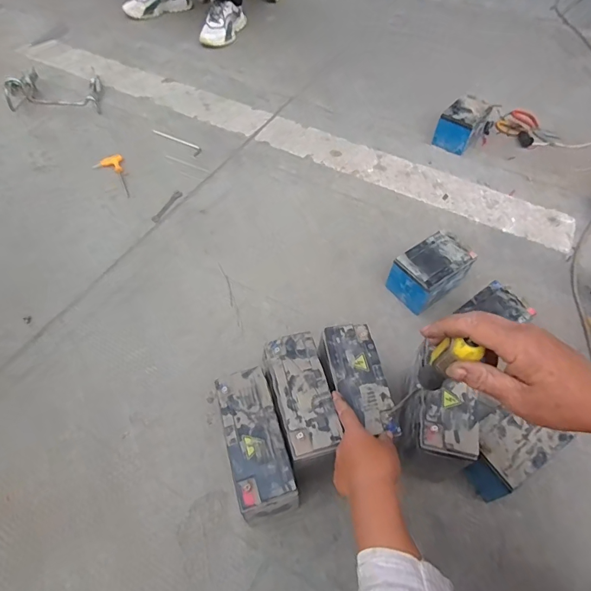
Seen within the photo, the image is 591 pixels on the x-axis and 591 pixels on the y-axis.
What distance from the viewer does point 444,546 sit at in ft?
2.054

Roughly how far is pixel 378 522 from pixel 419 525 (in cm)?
29.6

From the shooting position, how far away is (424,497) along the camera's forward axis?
2.165ft

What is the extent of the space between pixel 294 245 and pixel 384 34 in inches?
63.36

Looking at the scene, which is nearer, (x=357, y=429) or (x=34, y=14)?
(x=357, y=429)

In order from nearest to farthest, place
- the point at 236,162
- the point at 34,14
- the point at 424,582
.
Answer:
the point at 424,582 < the point at 236,162 < the point at 34,14

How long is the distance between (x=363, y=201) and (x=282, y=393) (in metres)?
0.681

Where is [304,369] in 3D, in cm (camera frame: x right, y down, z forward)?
(1.4, 11.0, 60.2)

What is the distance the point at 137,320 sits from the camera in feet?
2.759

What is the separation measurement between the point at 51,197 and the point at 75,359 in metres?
0.522

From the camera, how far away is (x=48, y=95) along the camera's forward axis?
54.95 inches

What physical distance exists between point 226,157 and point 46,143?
53.5 cm

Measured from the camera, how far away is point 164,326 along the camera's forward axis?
0.833 metres

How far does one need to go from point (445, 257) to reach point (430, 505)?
1.545ft

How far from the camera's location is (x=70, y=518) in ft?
2.106

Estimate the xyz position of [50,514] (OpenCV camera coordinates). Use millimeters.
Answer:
(-389, 349, 644)

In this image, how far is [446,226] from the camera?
103.8cm

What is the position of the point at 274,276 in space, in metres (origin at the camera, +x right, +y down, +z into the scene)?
(-0.048, -0.044, 0.929)

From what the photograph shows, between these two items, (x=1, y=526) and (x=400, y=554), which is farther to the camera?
(x=1, y=526)

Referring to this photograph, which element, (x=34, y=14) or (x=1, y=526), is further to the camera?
(x=34, y=14)

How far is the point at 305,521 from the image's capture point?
2.084ft

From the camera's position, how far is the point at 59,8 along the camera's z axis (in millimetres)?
2016

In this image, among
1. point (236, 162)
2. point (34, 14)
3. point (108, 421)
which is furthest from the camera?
point (34, 14)
